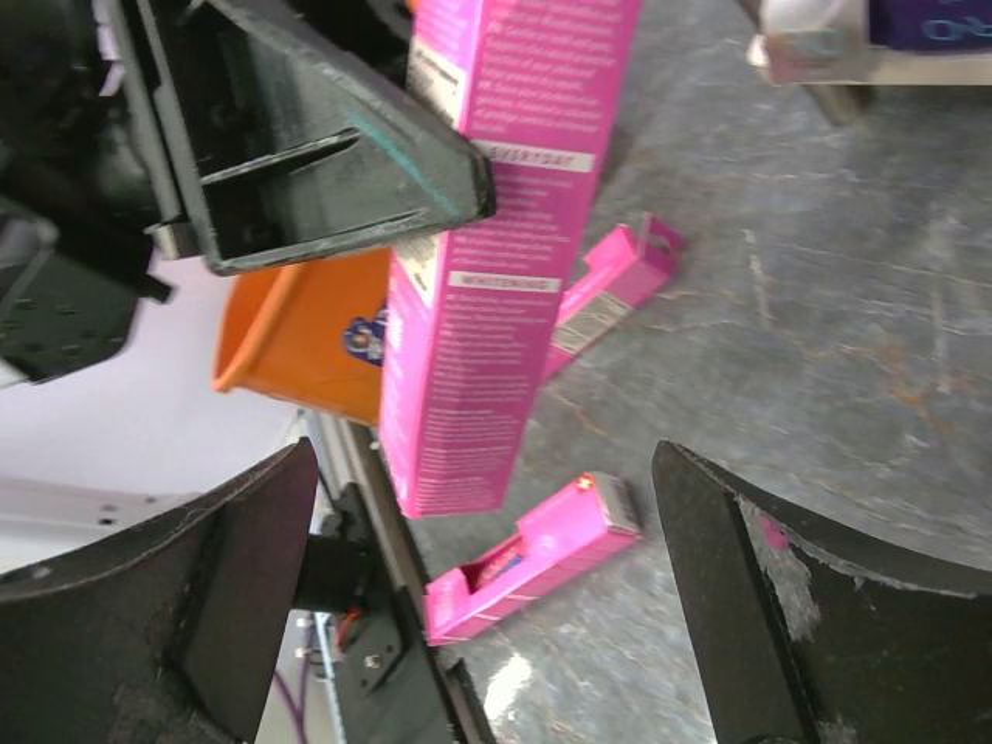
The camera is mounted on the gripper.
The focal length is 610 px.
Relative to the pink box at (586,523), the orange basket at (304,324) is on the left in the image.
Horizontally, the sticker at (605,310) falls on this side of the gripper in the photo: right
The orange basket at (304,324) is the target; the vertical direction the pink box at (586,523) needs to travel in the image is up.
The vertical direction in the picture that takes the sticker to the pink box at (586,523) is down.
